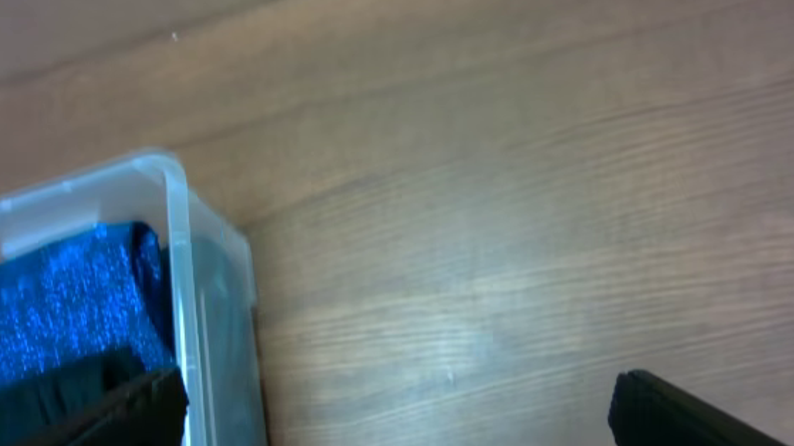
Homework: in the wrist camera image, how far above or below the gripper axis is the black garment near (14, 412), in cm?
15.2 cm down.
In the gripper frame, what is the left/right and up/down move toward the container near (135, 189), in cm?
19.8 cm left / 4.8 cm down.
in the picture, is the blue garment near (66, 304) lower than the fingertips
No.
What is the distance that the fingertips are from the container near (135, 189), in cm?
32.2 cm.
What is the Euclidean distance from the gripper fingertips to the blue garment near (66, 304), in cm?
31.3 cm.
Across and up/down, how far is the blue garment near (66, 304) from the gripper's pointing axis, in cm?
22.7 cm left / 10.8 cm down.
